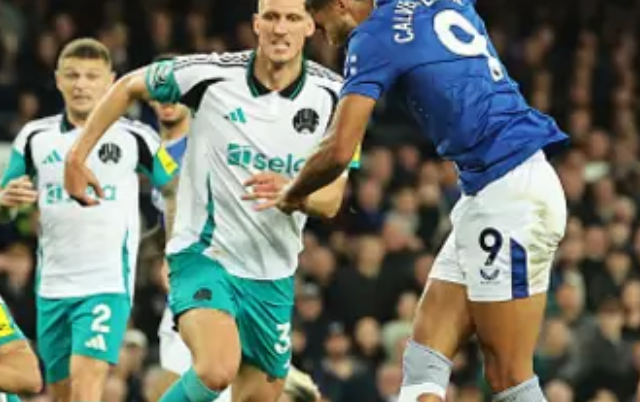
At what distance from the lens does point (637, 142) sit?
1778 inches

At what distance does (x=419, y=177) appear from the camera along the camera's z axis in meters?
41.5

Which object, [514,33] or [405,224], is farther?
[514,33]

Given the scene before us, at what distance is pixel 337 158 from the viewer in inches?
684

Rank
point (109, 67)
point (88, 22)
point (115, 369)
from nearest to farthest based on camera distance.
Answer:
1. point (109, 67)
2. point (115, 369)
3. point (88, 22)

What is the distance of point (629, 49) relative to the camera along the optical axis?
48.6 m

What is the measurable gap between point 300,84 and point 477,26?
2.53 meters

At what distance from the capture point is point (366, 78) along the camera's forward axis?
57.5 feet

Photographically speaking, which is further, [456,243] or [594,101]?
[594,101]

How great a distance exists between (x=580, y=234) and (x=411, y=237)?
5.65 feet

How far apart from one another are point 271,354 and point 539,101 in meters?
25.1

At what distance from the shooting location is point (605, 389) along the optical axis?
37150mm

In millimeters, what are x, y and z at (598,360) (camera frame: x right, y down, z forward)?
(2311, 1326, 37682)

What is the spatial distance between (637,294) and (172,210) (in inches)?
638

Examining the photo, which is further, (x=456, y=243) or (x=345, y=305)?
(x=345, y=305)

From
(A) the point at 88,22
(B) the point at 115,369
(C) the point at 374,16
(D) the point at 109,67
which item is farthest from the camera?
(A) the point at 88,22

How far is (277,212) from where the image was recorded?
810 inches

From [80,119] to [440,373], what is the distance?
6.60 meters

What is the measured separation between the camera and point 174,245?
20.6 meters

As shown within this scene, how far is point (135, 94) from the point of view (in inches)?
794

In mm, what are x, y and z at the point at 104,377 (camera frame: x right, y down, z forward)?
(-1143, 938, 23958)

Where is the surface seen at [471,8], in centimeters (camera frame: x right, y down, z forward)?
(62, -79, 1856)

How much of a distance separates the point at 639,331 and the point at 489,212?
70.3 ft
